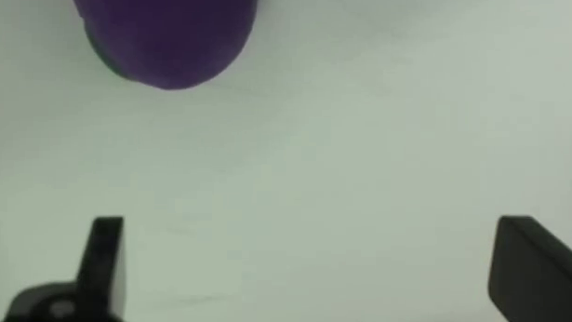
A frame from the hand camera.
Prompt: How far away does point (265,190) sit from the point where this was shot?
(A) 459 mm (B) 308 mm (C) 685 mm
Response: (B)

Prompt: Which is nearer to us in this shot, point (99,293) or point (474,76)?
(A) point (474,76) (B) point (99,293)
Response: (B)

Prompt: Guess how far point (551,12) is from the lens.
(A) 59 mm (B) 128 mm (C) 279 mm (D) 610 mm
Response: (C)

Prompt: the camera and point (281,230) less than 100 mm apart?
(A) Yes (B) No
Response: (B)

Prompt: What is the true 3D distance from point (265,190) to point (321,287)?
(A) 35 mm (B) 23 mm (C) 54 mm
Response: (C)

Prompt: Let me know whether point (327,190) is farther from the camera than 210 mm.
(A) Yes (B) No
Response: (A)

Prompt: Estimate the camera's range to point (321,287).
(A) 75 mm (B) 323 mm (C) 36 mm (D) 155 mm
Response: (B)

